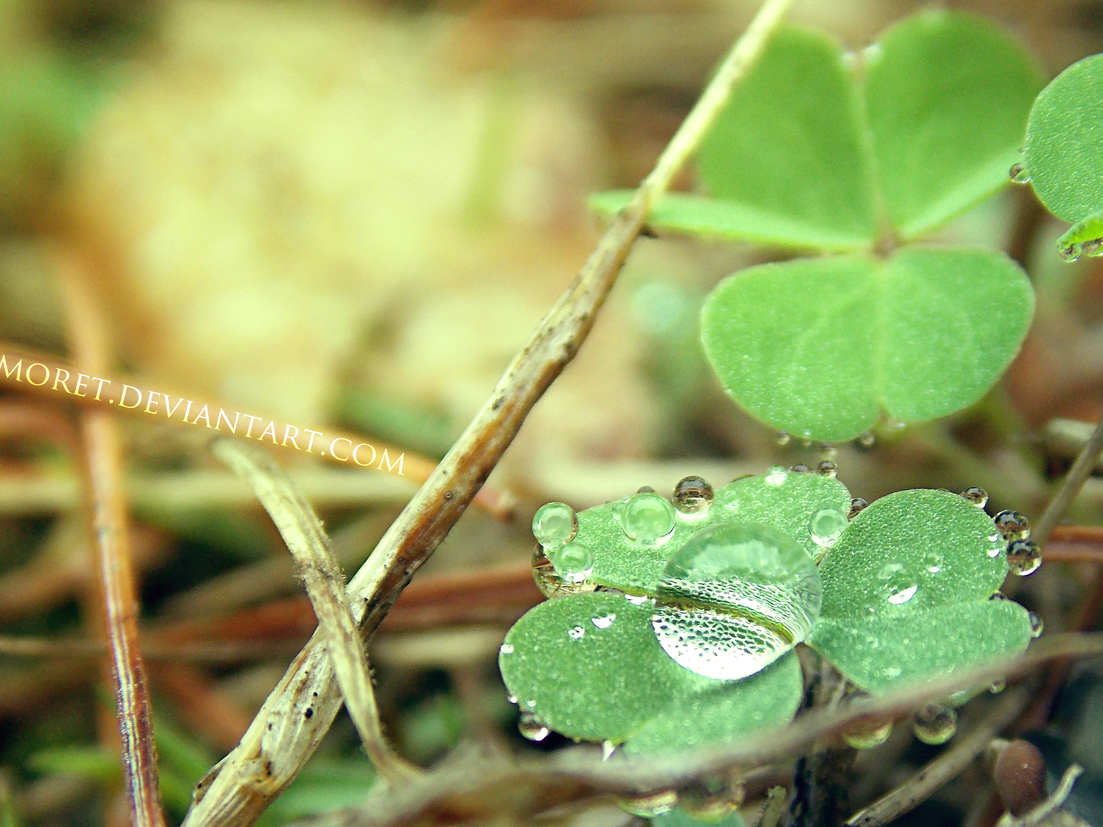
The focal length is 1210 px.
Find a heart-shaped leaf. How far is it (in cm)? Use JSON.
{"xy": [866, 337], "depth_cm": 4.2}
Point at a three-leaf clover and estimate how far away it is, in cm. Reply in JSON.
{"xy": [749, 603], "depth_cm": 3.4}
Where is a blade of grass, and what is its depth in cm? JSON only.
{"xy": [319, 593], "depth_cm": 3.6}
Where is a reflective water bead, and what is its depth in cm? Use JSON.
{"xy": [736, 600], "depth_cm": 3.4}
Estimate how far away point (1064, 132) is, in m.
0.036
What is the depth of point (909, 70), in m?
0.049
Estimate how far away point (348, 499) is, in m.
0.057
